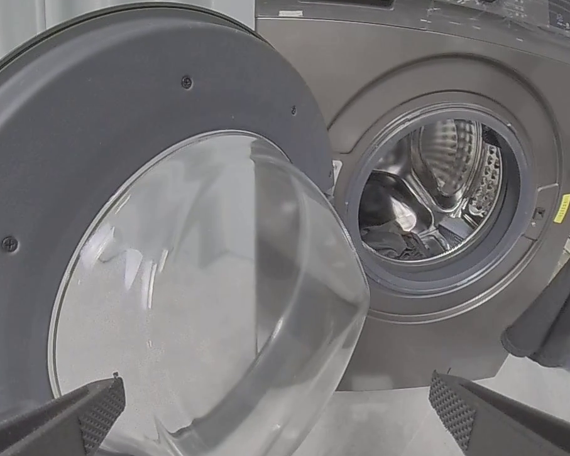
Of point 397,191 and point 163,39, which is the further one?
point 397,191

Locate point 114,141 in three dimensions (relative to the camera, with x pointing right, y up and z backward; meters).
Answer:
(-0.085, 0.044, -0.148)

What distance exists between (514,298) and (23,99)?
2.489 ft

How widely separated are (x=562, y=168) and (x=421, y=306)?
34.8 centimetres

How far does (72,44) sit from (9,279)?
112 millimetres

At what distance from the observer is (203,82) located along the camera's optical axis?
0.609ft

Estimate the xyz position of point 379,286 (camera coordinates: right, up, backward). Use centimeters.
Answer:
(16.2, -10.2, -54.9)

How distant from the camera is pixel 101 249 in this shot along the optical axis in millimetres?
157

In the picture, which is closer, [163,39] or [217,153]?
[163,39]

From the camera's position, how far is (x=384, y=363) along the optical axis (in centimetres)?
64.1

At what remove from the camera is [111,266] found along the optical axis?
0.161 meters

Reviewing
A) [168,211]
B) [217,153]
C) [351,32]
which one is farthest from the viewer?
[351,32]

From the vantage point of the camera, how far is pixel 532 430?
0.058m

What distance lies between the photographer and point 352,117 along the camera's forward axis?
422 millimetres

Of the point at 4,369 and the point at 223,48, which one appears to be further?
the point at 223,48

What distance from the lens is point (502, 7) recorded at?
327 mm

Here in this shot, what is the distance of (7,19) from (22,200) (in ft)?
3.565

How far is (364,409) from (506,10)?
77.1 cm

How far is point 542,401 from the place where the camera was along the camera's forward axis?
2.091 ft

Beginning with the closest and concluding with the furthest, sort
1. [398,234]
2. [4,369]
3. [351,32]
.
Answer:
[4,369], [351,32], [398,234]

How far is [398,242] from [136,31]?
2.154 ft

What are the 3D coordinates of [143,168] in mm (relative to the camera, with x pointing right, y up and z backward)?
(-78, 33, -170)

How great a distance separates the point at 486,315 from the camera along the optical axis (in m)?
0.589
